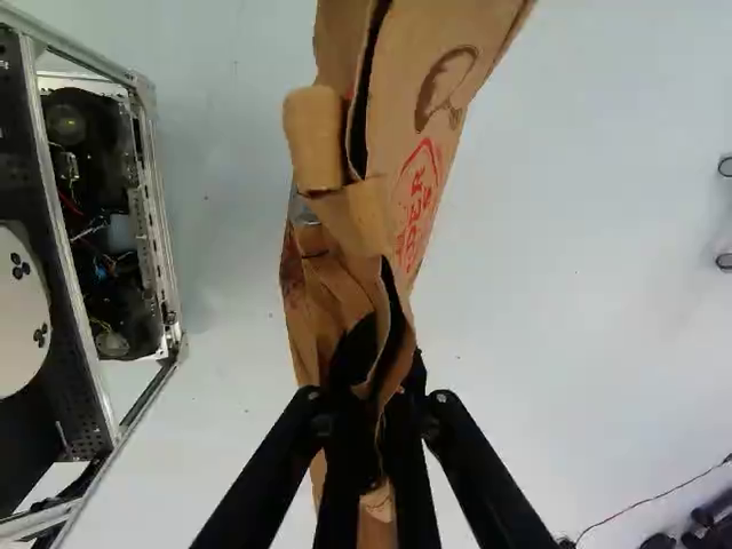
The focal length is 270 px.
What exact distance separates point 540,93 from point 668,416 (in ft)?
5.766

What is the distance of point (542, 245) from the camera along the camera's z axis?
82.2 cm

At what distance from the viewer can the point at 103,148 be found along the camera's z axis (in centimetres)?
41.5

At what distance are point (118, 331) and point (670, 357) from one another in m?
1.950

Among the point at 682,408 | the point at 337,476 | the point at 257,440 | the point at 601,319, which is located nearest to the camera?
the point at 337,476

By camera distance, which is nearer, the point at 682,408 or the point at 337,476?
the point at 337,476

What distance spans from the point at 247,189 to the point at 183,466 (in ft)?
2.744

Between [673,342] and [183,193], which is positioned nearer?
[183,193]

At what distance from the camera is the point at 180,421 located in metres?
0.751

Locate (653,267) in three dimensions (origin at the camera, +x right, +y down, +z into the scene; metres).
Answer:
(1.005, -0.072, 0.965)

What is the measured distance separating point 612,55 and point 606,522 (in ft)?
7.983

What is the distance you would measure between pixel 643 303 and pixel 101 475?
5.105ft

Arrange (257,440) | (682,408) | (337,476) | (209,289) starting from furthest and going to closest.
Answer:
1. (682,408)
2. (257,440)
3. (209,289)
4. (337,476)

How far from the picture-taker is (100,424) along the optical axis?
367mm

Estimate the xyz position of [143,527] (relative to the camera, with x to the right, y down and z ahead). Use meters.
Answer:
(-0.765, 0.789, 0.845)

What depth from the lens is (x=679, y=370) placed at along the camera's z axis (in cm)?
123.8

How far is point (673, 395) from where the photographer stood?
1.300 metres

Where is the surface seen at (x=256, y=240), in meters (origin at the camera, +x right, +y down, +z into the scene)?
(-0.283, -0.108, 0.639)

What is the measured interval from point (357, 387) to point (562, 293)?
3.276ft

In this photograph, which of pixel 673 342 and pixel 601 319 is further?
pixel 673 342

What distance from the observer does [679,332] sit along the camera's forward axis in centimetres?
113.8

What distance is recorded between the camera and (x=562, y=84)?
0.672 metres

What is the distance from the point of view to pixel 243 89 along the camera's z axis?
1.766 ft
